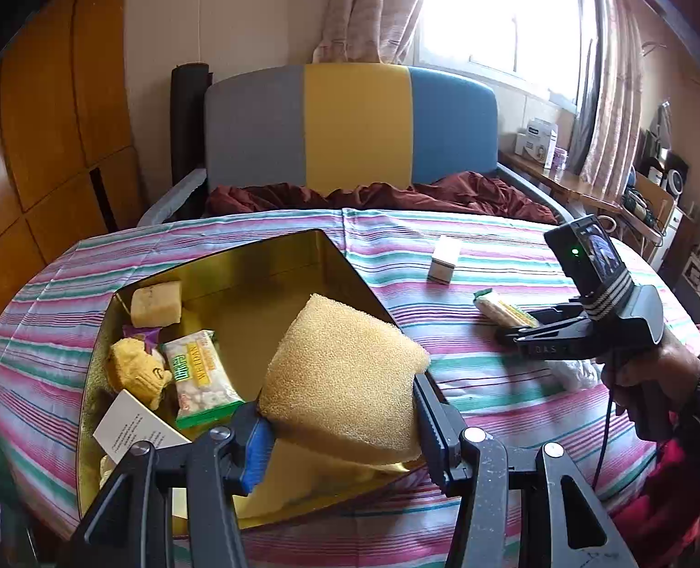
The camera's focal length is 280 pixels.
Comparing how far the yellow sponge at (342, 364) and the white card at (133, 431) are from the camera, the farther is the white card.
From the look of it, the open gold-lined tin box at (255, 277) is 336 mm from the camera.
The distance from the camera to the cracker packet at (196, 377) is 199 mm.
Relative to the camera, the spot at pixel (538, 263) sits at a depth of 404 mm.
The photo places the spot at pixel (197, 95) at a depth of 820 mm.
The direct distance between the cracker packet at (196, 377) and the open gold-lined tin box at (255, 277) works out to 162 mm.
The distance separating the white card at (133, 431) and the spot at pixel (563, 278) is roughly 580 mm.
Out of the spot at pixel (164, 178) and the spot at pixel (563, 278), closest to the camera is the spot at pixel (563, 278).
